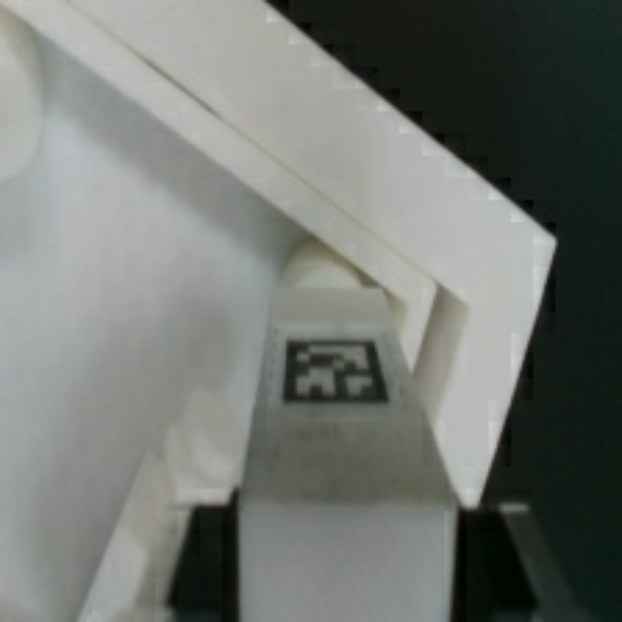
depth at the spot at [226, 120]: 12.1cm
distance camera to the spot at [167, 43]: 11.7cm
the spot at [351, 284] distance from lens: 13.1cm
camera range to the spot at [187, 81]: 11.9cm
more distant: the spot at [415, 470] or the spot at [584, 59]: the spot at [584, 59]
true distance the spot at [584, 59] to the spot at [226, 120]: 12.2cm
